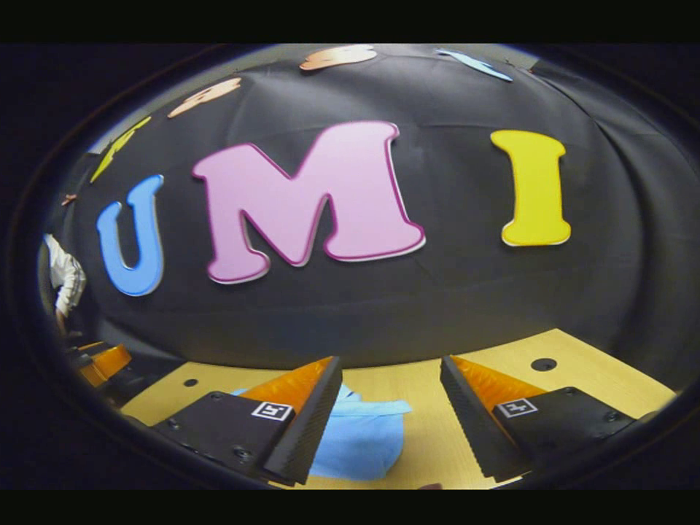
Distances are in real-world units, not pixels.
Can you measure the spot at pixel (489, 197) to the spot at pixel (432, 279)?
7.7 inches
The spot at pixel (527, 156) closer than 20 inches to the lens?
Yep
If you measured straight from the spot at pixel (464, 179) to the spot at pixel (522, 395) with a ruler, what would you get?
13.6 inches
What's the camera's distance to the spot at pixel (432, 279)?
14.0 inches
Please verify whether the lens is less than 6 inches from the spot at pixel (489, 197).
Nope
Which is nearest the camera out of the spot at pixel (522, 395) and the spot at pixel (464, 179)?
The spot at pixel (522, 395)
The spot at pixel (509, 181) — depth?
11.2 inches
